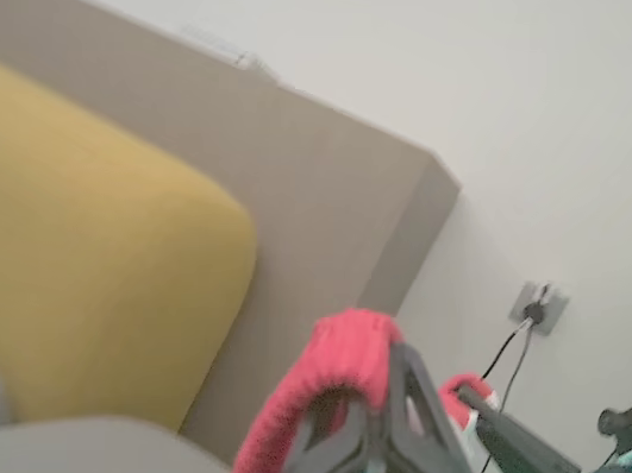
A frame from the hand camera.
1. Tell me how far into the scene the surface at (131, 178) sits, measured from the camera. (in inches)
The surface at (131, 178) has a depth from the camera of 33.7 in.
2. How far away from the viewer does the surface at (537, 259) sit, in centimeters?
From the lens, the surface at (537, 259) is about 112.1 cm away.
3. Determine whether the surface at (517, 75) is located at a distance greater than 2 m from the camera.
no
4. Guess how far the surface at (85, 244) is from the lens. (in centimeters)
Seen from the camera, the surface at (85, 244) lies at a depth of 81.3 cm.
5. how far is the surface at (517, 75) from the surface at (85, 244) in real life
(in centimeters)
The surface at (85, 244) and the surface at (517, 75) are 89.8 cm apart.
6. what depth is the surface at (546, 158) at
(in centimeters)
The camera sees the surface at (546, 158) at a depth of 116.2 cm.
